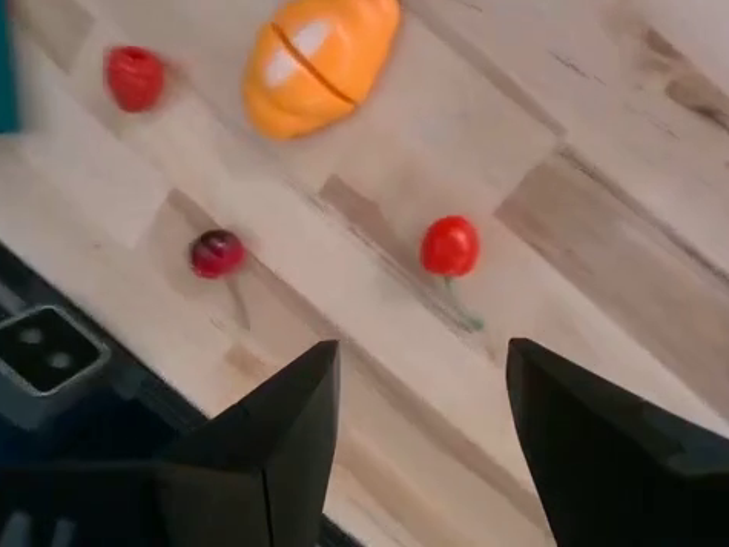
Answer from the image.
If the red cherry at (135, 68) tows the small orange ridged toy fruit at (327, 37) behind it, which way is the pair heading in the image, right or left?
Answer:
left
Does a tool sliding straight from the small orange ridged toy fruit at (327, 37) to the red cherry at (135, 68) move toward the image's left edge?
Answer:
yes
